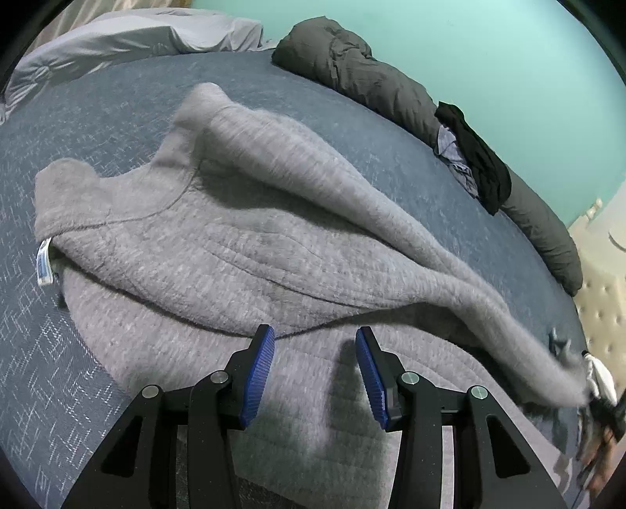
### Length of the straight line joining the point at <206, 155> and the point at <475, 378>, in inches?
approx. 9.6 inches

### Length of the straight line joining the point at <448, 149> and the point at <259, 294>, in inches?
approx. 30.7 inches

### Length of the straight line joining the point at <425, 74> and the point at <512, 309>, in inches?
approx. 40.6 inches

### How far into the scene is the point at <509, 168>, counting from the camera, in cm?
approx. 69.1 centimeters

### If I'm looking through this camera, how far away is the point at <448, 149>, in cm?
approx. 61.6 centimeters

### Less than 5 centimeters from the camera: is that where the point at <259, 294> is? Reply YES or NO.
NO

